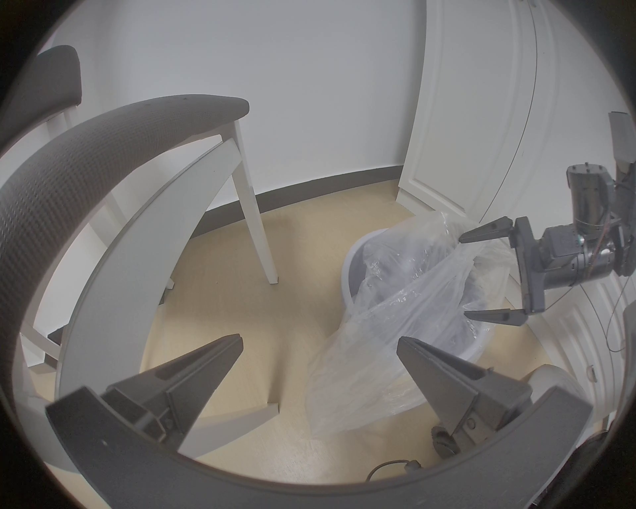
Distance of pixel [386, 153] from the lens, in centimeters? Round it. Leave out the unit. 83
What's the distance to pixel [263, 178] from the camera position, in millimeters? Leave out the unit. 640
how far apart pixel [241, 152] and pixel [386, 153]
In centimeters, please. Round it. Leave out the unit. 88
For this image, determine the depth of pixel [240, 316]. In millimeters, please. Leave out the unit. 421
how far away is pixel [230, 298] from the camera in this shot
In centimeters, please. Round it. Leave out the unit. 45
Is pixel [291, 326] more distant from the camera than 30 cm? Yep.
